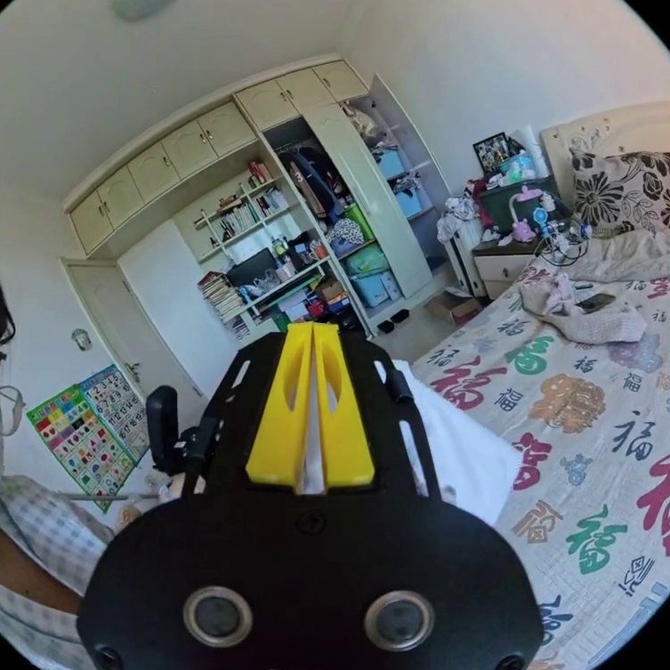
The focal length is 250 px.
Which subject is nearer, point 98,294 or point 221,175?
point 98,294

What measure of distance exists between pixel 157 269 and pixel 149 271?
0.340ft

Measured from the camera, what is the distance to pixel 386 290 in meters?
2.52

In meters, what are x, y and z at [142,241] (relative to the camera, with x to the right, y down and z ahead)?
(-2.075, -1.015, 2.084)

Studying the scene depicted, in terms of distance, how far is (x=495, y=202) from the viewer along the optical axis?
1.35 metres

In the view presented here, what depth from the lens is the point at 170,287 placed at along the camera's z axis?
230.6 cm

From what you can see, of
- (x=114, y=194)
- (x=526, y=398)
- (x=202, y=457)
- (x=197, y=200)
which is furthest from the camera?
(x=197, y=200)

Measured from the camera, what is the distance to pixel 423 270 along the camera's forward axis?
2432mm

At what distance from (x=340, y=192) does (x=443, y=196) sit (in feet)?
3.37

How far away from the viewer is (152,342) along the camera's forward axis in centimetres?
221.7

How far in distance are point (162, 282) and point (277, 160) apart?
68.62 inches

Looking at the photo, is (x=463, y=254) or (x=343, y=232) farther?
(x=343, y=232)

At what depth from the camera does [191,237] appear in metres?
2.24

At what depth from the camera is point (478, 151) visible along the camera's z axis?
4.844 feet

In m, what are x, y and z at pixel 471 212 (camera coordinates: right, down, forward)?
(1.004, -0.876, 1.537)

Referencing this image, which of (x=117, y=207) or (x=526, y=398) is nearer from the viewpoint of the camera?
(x=526, y=398)

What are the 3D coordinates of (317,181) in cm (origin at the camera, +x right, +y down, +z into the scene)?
(-14.5, -140.5, 203.3)

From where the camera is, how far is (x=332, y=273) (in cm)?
233.8

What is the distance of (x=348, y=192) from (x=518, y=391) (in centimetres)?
224.7

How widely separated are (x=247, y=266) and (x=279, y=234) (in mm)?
506

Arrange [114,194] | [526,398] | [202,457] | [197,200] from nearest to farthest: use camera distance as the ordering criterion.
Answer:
[202,457] → [526,398] → [114,194] → [197,200]

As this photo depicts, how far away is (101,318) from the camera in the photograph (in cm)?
157.0

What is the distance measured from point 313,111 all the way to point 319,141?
32.9 centimetres
